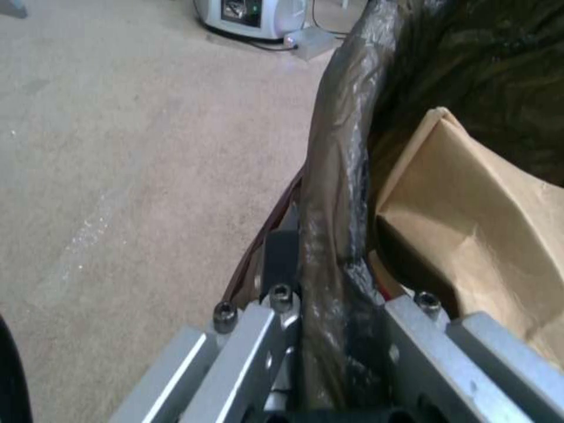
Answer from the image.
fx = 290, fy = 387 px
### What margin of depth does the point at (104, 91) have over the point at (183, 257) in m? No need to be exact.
0.26 m more distance.

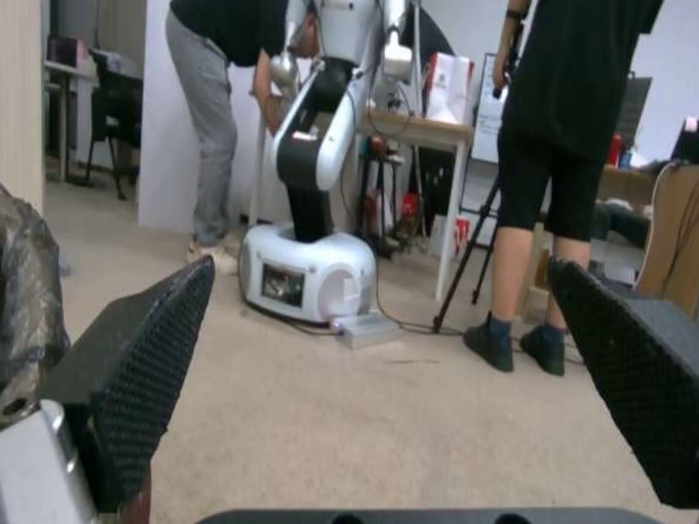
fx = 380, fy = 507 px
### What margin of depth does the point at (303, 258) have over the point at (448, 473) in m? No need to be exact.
0.48 m more distance.

